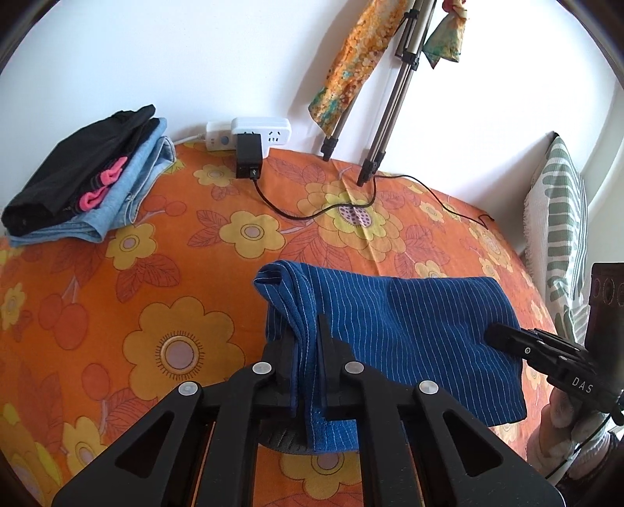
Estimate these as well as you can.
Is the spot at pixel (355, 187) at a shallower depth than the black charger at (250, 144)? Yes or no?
No
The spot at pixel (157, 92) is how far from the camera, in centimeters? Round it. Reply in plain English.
29 cm or so.
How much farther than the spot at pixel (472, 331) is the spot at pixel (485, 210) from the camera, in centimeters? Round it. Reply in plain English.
48 cm, approximately.
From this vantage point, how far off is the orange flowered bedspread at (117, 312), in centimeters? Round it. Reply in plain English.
About 17 cm.
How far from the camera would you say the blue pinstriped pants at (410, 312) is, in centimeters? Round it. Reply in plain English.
I'd estimate 16 cm.
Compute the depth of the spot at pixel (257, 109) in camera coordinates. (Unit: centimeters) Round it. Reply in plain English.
I'd estimate 37 cm.
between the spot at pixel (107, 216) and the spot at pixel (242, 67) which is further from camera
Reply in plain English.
Farther: the spot at pixel (242, 67)
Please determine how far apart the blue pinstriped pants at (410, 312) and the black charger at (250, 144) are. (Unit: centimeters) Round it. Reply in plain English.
Just about 30 cm.
